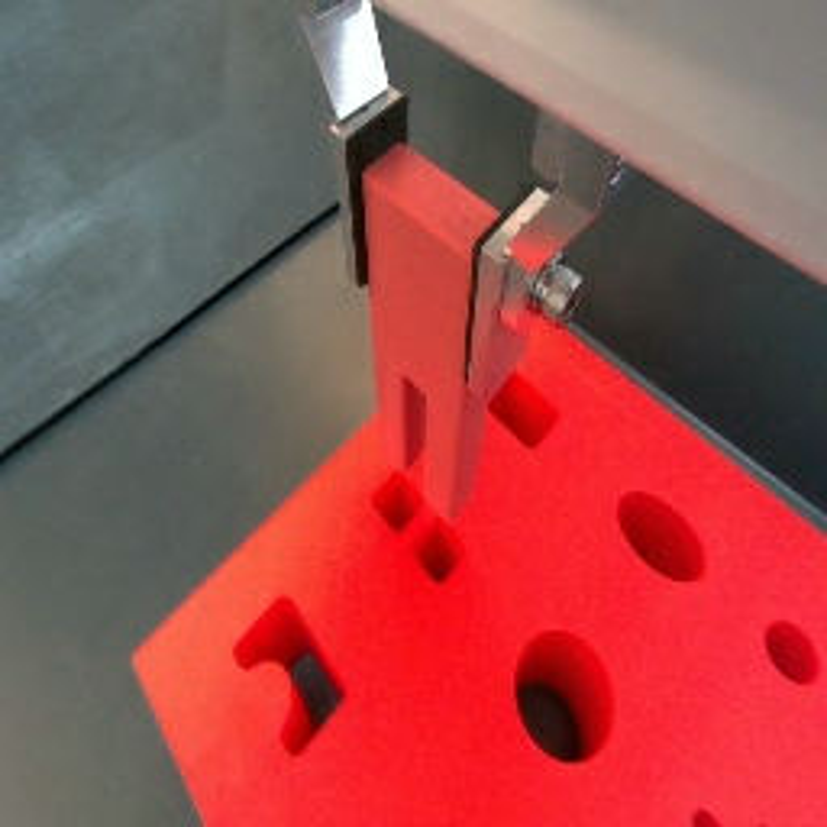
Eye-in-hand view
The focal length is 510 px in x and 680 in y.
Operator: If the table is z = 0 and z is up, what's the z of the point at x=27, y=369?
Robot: Its height is 0.021 meters.
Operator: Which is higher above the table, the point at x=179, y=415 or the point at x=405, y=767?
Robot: The point at x=405, y=767 is higher.
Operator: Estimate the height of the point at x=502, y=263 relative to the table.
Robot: Its height is 0.171 meters.
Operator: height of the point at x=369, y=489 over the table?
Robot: Its height is 0.048 meters.
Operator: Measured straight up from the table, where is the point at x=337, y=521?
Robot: It's 0.048 meters up.
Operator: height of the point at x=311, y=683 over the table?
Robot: Its height is 0.000 meters.
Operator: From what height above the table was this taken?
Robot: It's 0.240 meters up.
